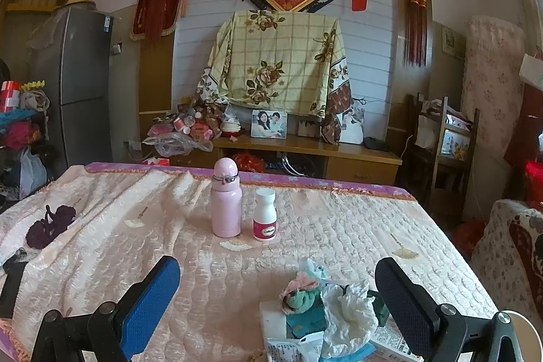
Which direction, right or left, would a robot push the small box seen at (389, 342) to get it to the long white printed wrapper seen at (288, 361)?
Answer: Left.
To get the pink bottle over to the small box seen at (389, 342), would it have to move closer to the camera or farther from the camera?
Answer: Closer.
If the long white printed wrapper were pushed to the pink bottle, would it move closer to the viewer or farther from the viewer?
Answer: Farther.
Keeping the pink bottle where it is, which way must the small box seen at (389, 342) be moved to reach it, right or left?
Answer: Left.
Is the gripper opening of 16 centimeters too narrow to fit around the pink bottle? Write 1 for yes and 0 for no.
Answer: 0
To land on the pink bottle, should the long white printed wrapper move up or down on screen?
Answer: Up.
